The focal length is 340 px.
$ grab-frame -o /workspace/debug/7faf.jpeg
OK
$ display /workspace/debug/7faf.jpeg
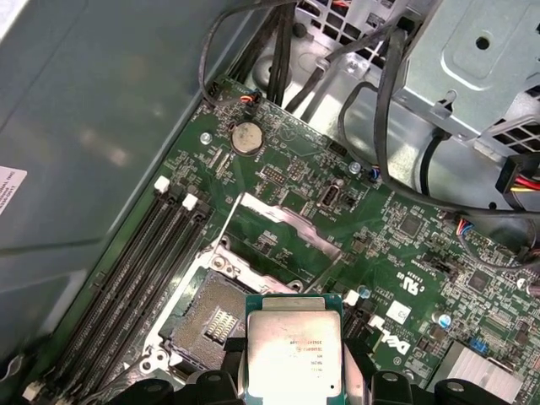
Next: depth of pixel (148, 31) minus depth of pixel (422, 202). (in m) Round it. -0.08 m.
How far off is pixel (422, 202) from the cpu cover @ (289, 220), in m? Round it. 0.09 m.
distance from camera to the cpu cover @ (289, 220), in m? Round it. 0.22 m.
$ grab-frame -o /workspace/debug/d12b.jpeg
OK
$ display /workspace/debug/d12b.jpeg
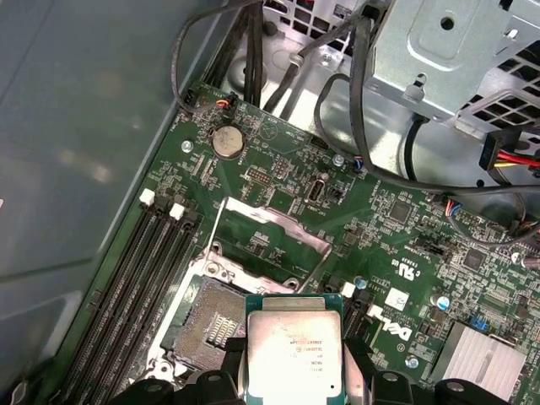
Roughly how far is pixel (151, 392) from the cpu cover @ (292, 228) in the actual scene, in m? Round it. 0.14 m.
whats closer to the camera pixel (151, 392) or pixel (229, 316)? Pixel (151, 392).
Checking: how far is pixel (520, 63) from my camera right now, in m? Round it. 0.17 m.
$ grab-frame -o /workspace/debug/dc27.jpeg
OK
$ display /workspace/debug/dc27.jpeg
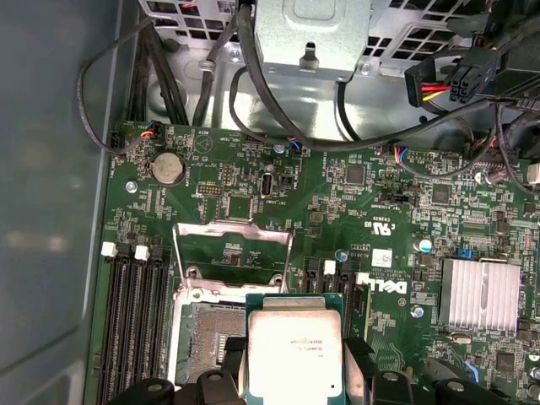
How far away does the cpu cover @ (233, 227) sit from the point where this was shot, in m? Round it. 0.22 m.
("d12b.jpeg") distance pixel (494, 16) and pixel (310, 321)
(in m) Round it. 0.16 m.
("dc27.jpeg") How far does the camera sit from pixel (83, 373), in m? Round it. 0.21 m.
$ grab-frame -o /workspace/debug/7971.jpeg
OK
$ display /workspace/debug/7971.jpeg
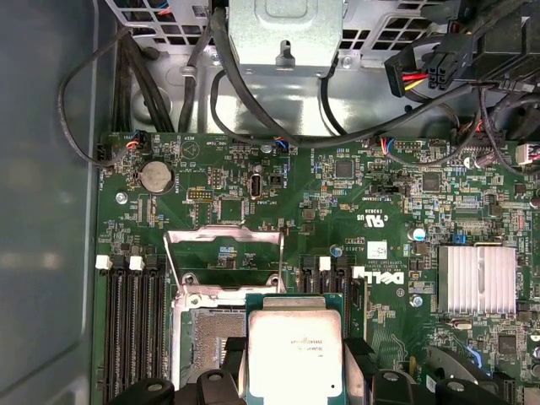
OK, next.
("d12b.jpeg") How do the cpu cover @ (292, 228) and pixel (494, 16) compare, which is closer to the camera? Pixel (494, 16).
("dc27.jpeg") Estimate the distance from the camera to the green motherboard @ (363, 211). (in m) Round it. 0.22 m.
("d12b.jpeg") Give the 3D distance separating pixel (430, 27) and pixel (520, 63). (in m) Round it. 0.06 m.
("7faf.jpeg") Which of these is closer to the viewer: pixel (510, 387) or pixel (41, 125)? Pixel (41, 125).
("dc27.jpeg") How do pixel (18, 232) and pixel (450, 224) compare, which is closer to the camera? Pixel (18, 232).
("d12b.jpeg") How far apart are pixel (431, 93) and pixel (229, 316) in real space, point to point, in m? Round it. 0.17 m.
